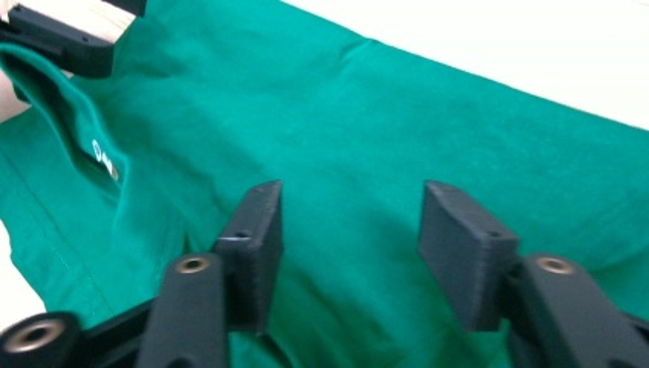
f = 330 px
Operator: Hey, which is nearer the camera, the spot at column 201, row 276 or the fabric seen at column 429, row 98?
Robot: The spot at column 201, row 276
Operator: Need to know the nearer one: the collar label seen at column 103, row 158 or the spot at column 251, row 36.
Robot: The collar label seen at column 103, row 158
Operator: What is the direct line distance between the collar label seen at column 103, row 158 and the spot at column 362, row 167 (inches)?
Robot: 5.6 inches
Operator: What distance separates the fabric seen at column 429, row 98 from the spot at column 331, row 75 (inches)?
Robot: 2.3 inches
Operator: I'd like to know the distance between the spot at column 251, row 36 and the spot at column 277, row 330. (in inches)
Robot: 7.3 inches
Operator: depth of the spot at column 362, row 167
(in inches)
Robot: 6.3 inches
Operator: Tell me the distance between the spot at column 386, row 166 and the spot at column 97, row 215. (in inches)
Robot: 6.4 inches
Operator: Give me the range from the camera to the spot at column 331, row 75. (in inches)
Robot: 7.6 inches
